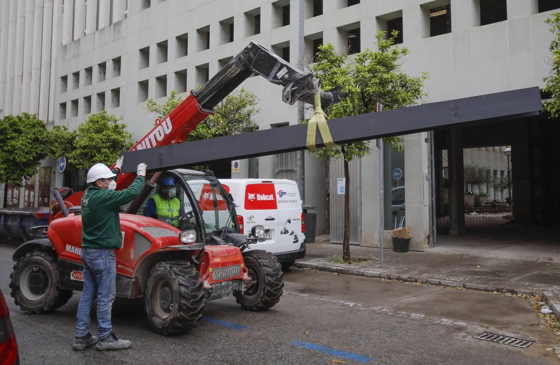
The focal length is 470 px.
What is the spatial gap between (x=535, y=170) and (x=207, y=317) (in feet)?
79.0

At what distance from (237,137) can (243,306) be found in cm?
332

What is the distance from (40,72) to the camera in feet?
113

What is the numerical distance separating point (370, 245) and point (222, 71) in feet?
35.5

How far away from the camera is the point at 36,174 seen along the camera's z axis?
3369cm

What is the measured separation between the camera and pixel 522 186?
83.3 ft

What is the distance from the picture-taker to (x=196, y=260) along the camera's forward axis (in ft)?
18.8

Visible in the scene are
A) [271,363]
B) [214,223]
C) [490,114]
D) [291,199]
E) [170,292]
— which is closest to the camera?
[490,114]

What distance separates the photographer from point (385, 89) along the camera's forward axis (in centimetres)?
1149

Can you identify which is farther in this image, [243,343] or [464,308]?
[464,308]

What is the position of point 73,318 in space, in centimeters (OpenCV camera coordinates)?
(-284, 186, 644)

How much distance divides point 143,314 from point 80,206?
1878mm

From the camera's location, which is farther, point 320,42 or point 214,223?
point 320,42

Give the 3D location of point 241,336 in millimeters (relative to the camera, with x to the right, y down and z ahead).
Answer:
(-464, 1834, 5582)

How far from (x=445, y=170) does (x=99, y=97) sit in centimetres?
2971

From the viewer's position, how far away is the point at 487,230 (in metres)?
20.8

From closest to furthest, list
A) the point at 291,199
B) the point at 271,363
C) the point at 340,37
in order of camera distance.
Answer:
the point at 271,363 < the point at 291,199 < the point at 340,37

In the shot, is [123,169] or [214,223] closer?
[123,169]

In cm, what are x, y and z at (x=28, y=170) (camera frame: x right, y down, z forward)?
(-1525, -73, 2845)

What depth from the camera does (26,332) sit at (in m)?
5.67

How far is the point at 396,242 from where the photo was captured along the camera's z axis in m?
14.0

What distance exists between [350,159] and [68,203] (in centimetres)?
656

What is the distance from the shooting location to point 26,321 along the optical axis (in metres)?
6.18
